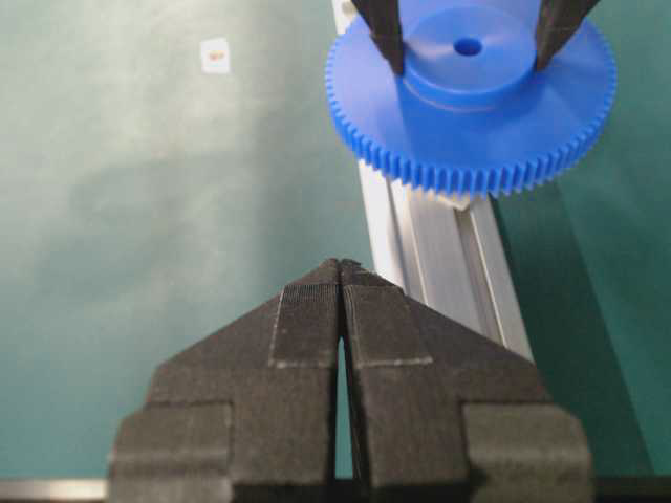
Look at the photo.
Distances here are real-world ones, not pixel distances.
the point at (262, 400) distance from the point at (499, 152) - 7 in
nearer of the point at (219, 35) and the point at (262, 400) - The point at (262, 400)
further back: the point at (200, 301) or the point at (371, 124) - The point at (200, 301)
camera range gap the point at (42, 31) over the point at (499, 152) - 9 in
